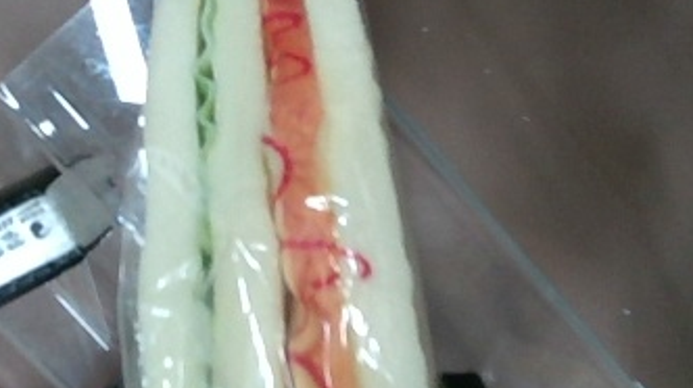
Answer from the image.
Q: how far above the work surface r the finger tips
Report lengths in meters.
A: The tool tip's height over the work surface is 0.217 m.
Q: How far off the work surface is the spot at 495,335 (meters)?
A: The spot at 495,335 is 0.000 m above the work surface.
